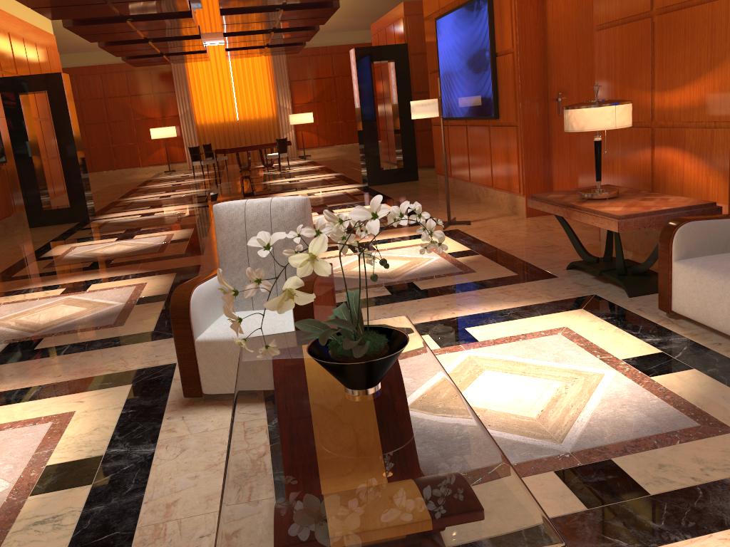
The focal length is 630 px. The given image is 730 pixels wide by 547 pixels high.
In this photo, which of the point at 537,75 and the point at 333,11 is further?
the point at 333,11

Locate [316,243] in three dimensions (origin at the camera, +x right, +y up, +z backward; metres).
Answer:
(-0.14, 0.01, -1.88)

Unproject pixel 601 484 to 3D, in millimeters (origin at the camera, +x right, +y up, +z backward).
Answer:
(844, -845, -2256)

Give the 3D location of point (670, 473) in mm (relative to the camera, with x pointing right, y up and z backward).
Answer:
(1103, -814, -2282)

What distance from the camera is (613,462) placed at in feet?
7.81

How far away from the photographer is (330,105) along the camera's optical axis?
22.7 meters

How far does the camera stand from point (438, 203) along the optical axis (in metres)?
8.98

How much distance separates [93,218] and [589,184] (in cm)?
855

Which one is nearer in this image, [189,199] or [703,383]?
[703,383]

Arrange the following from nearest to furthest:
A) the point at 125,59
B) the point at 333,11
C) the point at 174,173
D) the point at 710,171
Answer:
the point at 710,171 → the point at 333,11 → the point at 125,59 → the point at 174,173

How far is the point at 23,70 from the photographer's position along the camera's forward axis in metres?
12.2

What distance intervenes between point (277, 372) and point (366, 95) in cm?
970

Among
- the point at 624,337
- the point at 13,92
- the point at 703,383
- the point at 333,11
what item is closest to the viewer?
the point at 703,383

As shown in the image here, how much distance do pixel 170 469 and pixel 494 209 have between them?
6113 millimetres

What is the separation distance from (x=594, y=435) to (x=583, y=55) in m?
4.69

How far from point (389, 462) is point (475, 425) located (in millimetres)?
289

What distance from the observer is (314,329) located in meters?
2.07

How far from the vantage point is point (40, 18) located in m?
13.9

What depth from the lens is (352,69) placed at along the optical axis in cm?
1168

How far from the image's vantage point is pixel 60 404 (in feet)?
11.2

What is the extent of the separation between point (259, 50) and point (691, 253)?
15447mm

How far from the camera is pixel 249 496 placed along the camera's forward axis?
155 cm
